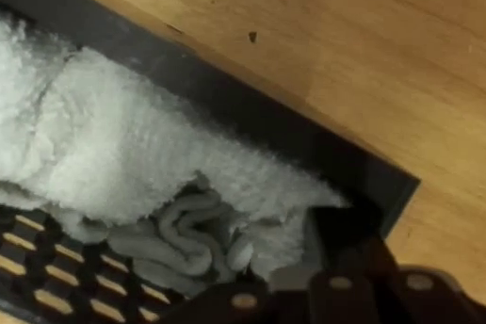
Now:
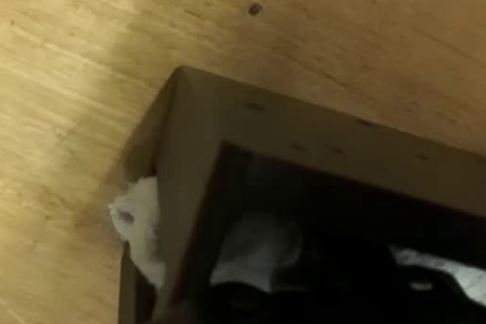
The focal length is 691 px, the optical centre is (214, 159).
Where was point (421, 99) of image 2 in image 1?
out of view
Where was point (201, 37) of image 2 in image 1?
out of view
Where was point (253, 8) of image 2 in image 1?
out of view
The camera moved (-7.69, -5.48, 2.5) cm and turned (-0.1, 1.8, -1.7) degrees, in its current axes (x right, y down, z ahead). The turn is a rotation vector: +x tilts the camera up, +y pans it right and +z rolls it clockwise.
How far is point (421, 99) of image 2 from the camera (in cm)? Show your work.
Same point in image 1: out of view, so can't triangulate
Estimated depth ~ 26.3 cm
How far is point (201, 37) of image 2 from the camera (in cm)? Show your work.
Same point in image 1: out of view, so can't triangulate
Estimated depth ~ 24.8 cm
